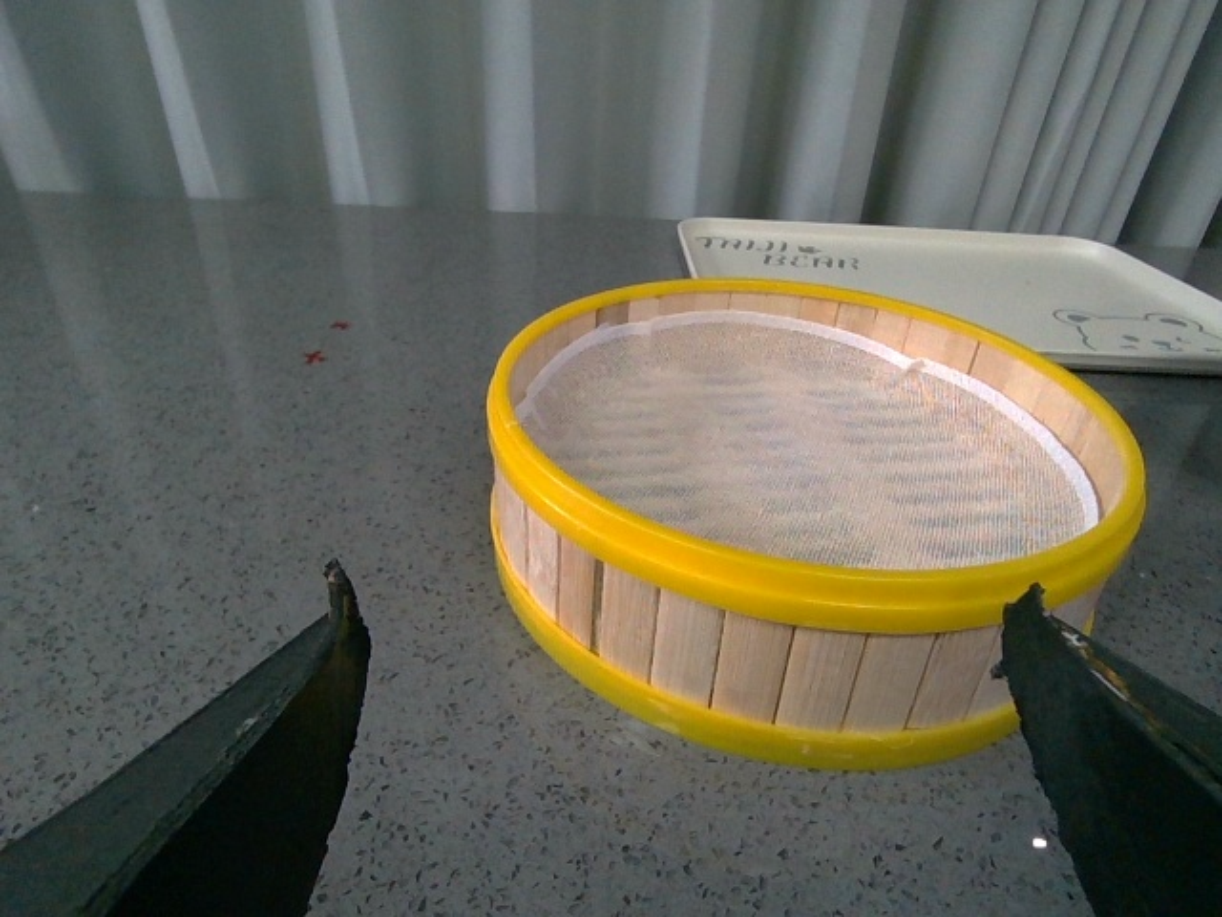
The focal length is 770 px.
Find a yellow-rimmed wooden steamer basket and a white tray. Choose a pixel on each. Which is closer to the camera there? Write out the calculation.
Yellow-rimmed wooden steamer basket: pixel (791, 660), depth ~ 19.0 cm
White tray: pixel (1083, 304), depth ~ 56.7 cm
Depths: 19.0 < 56.7
Answer: yellow-rimmed wooden steamer basket
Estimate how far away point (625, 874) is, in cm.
18.1
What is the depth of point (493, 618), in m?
0.253
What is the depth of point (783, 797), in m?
0.200
